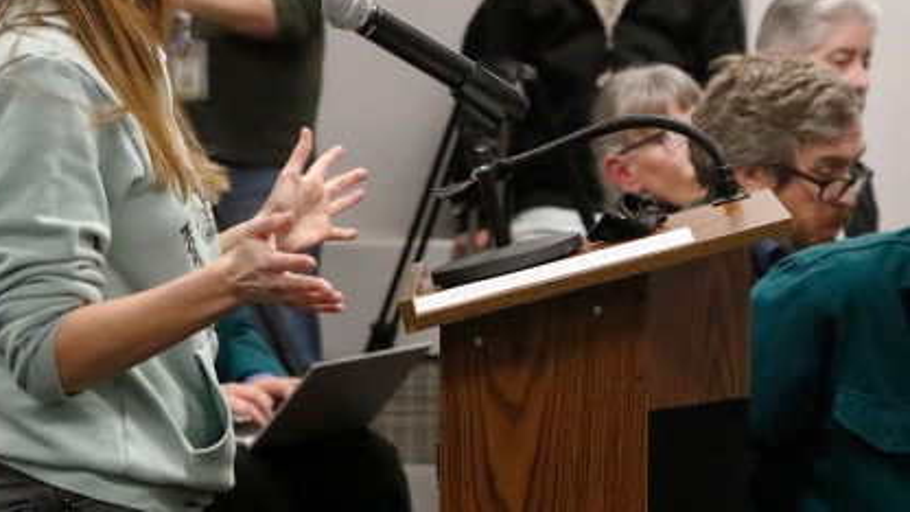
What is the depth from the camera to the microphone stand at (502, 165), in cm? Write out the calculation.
Opposite edges: (440, 201), (717, 143)
True size across the line of sight ≈ 23.3 cm
Size in pixels = √((717 − 440)² + (201 − 143)²) = 283 px
Focal length ≈ 3560 px
Depth = focal length × true size ÷ size in pixels = 3560 × 23.3 ÷ 283 = 293.1 cm
